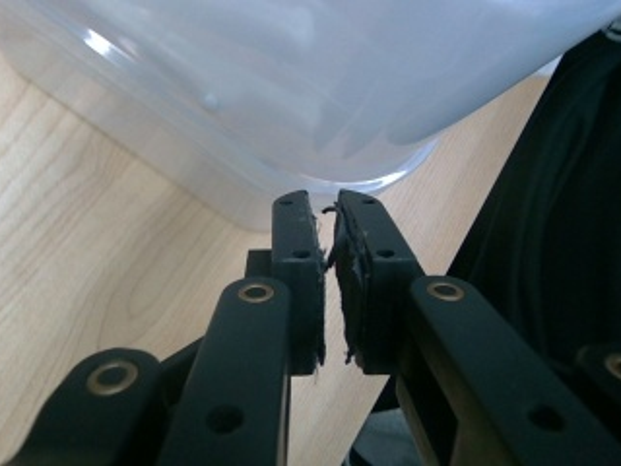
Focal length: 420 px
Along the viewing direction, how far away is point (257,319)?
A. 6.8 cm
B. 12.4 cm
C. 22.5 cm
A

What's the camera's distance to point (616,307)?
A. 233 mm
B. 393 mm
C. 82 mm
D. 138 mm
A

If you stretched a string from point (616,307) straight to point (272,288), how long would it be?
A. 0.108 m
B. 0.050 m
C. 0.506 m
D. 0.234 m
D

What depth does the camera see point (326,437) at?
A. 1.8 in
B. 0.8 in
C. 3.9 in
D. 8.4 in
D

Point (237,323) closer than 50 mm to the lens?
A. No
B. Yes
A

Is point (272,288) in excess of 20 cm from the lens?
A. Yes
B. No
B

